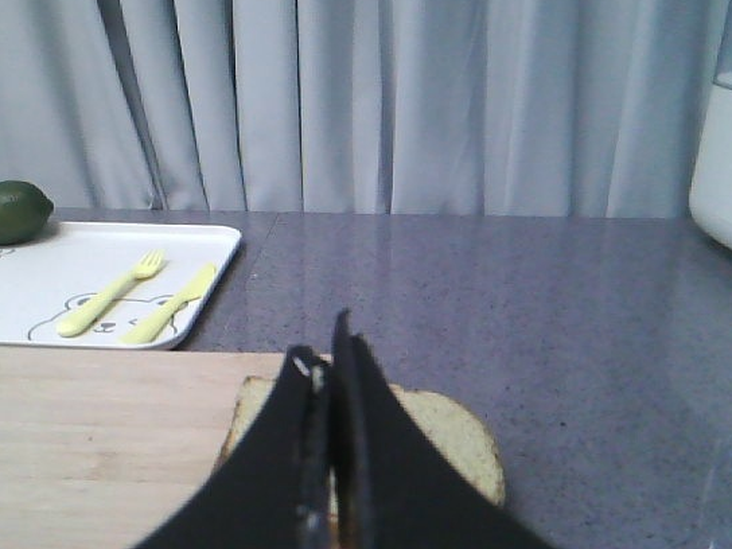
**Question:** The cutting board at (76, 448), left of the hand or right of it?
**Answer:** It's left for the cutting board at (76, 448).

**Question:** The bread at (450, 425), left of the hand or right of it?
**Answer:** It's right for the bread at (450, 425).

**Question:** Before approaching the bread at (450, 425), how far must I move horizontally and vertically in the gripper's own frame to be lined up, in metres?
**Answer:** It's 0.067 m right and 0.161 m down.

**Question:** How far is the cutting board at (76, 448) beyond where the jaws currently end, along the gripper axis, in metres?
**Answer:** 0.200 m forward.

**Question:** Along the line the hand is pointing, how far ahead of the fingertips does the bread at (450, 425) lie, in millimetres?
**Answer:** Still 195 mm.

